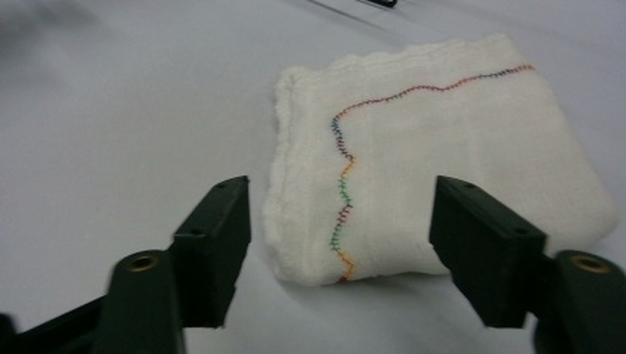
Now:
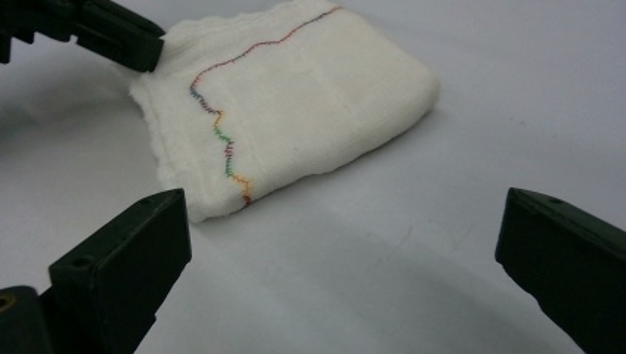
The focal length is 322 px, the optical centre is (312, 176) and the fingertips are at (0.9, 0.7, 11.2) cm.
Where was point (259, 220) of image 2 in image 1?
[344, 301]
